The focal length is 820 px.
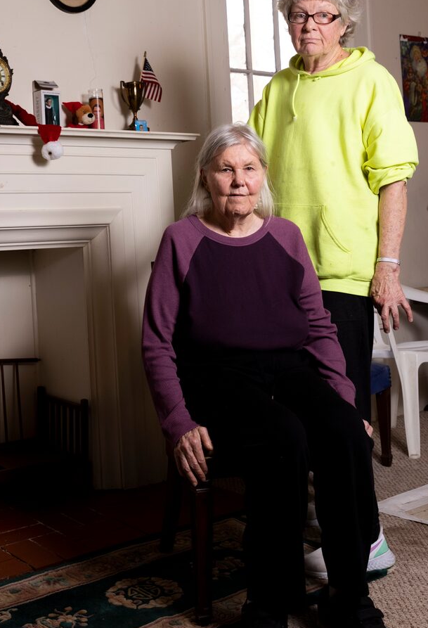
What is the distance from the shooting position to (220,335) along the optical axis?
206cm

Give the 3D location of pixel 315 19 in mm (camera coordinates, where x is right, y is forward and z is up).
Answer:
(279, 2253, 813)

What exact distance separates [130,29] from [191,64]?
0.34 meters

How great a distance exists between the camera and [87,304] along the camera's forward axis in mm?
3161

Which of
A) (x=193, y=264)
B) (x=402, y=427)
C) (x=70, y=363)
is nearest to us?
(x=193, y=264)

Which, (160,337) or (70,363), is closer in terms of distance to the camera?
(160,337)

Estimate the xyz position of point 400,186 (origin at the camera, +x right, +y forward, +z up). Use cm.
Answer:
(52, 229, 36)

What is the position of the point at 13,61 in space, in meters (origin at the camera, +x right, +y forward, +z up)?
(-0.76, 3.07, 0.96)

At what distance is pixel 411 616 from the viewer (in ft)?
6.82

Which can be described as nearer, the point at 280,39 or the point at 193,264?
the point at 193,264

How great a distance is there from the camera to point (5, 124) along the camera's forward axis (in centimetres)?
289

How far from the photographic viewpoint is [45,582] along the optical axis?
7.64ft

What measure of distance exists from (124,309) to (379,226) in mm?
1221

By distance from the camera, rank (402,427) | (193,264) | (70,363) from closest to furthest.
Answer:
(193,264)
(70,363)
(402,427)

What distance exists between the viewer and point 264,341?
2.09 m

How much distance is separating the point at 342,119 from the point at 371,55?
0.73ft

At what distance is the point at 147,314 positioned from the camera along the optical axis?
2.11 meters

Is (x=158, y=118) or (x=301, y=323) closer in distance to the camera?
(x=301, y=323)

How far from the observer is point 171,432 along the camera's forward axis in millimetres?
1978

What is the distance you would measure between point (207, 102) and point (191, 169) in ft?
1.07

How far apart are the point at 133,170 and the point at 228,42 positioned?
955 mm

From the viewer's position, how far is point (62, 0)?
3.18 metres

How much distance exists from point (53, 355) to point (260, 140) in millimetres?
1624
